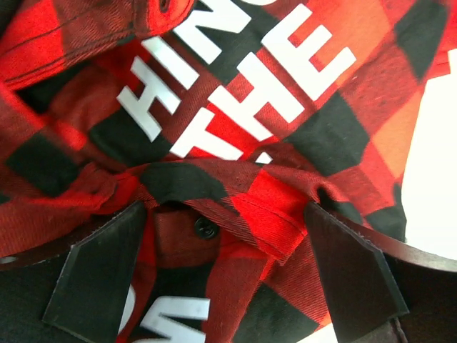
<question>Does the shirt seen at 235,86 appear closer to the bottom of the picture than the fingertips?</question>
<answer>No.</answer>
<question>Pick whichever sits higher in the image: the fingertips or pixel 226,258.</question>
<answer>In the image, the fingertips appear higher than pixel 226,258.</answer>
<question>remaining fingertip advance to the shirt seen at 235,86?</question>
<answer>Something like 34 mm.</answer>
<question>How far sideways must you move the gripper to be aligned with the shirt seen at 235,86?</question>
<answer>Approximately 5 mm to the right.</answer>
